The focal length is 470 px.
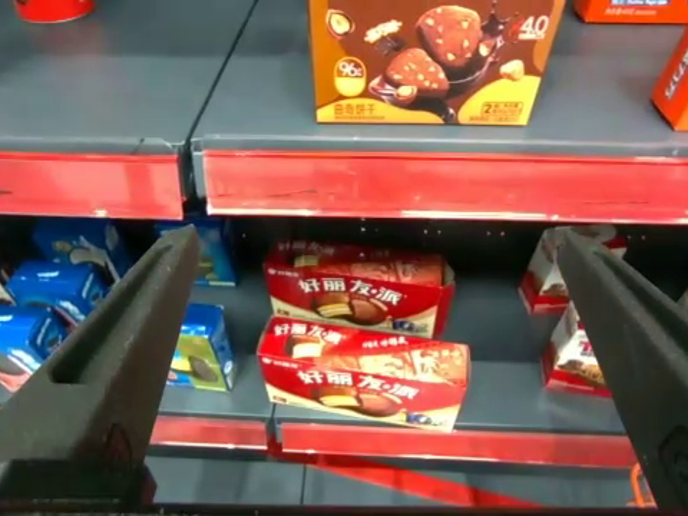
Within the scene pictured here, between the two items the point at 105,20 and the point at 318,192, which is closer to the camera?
the point at 318,192

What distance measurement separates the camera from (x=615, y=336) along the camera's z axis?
0.315ft

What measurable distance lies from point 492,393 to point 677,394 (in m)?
0.530

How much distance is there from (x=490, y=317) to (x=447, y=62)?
450 mm

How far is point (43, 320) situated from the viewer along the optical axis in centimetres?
52.7

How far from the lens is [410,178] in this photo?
0.932 feet

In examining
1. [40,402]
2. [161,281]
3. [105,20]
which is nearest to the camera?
[40,402]

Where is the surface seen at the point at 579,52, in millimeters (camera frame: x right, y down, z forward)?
(180, -157, 347)

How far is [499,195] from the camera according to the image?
0.944ft

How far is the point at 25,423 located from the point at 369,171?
0.238 meters

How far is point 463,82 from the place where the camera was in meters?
0.269

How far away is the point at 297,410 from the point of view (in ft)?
1.814

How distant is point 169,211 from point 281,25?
0.668ft

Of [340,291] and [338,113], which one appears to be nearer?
[338,113]

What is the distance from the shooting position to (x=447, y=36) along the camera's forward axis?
0.823ft

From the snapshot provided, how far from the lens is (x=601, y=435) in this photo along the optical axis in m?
0.533

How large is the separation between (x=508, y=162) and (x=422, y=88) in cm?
6.8

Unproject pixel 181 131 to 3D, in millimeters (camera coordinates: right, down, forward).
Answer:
(-104, -81, 293)

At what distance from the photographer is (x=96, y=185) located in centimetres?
29.0

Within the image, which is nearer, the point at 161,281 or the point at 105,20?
the point at 161,281

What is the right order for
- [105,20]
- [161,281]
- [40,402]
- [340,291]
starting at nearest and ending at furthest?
[40,402]
[161,281]
[105,20]
[340,291]

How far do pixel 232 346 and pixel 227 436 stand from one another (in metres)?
0.113

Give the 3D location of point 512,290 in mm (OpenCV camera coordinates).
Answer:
(243, 47, 666)
